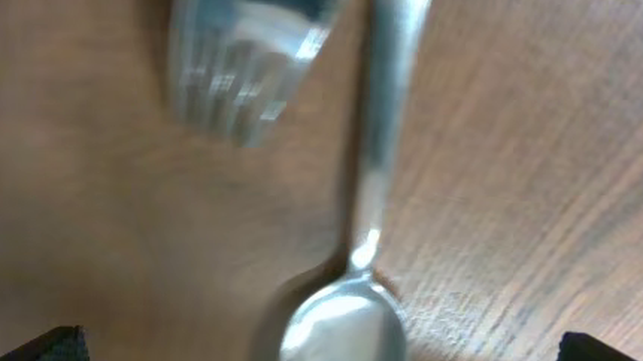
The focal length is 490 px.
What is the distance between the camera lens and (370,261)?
14.4cm

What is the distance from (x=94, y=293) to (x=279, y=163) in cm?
7.6

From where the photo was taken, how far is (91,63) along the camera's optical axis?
4.36 inches

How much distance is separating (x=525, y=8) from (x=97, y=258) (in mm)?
133

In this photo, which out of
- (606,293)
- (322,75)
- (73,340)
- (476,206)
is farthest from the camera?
(606,293)

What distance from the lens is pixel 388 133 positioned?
12.0 centimetres

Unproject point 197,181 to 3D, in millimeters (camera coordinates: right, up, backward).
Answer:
(-33, 0, -129)

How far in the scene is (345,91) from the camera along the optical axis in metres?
0.116

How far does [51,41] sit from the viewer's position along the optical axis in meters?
0.108

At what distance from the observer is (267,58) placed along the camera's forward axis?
11.1cm

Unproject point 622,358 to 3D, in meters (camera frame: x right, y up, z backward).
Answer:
(0.049, -0.029, -0.079)

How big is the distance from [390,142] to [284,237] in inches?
1.67

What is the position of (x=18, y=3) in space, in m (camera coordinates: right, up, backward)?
(-0.066, 0.038, -0.103)

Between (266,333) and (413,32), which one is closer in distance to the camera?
(413,32)

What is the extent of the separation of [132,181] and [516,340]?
0.445ft

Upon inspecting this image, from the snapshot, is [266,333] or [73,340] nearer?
[73,340]

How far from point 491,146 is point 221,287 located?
0.089m

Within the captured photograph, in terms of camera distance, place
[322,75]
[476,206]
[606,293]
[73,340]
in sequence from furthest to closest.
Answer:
[606,293] > [476,206] > [322,75] > [73,340]

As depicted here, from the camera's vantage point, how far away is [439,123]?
0.396 feet

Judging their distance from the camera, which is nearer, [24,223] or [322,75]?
[322,75]

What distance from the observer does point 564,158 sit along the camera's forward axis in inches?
5.00

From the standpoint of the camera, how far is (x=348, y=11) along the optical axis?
0.346 ft

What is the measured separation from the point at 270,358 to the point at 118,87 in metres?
0.106
